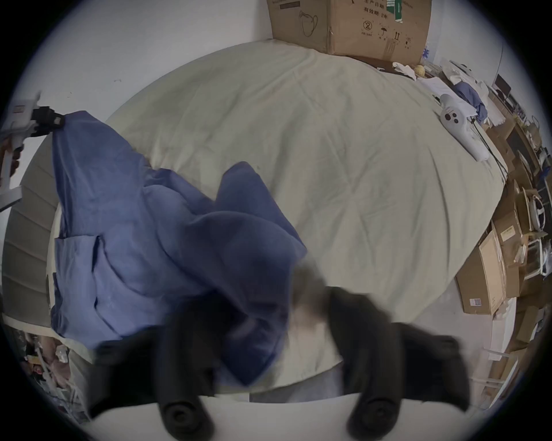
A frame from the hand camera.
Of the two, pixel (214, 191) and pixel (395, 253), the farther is pixel (214, 191).
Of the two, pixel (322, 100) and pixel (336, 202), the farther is pixel (322, 100).
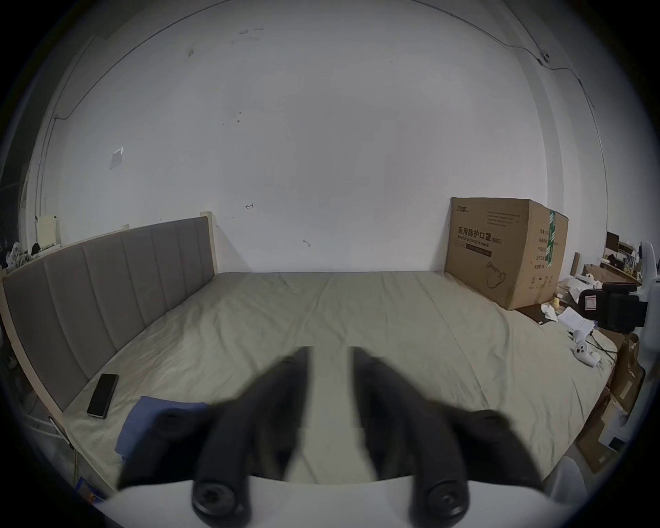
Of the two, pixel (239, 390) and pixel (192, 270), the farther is pixel (192, 270).
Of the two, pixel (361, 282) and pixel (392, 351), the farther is pixel (361, 282).
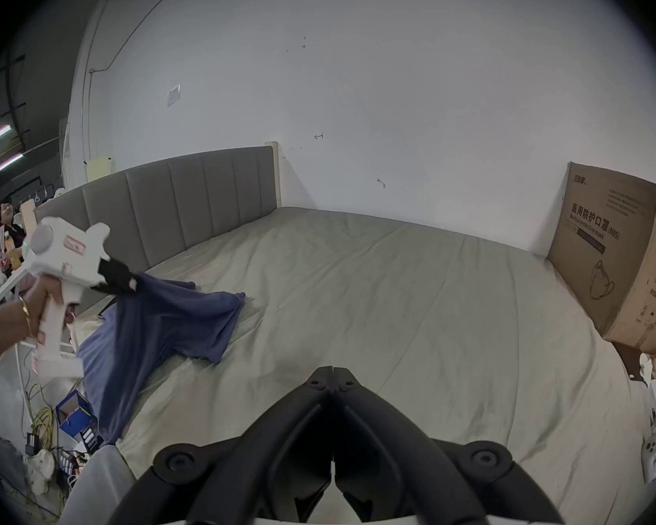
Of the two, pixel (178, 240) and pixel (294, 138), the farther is pixel (294, 138).
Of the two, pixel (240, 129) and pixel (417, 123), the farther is pixel (240, 129).
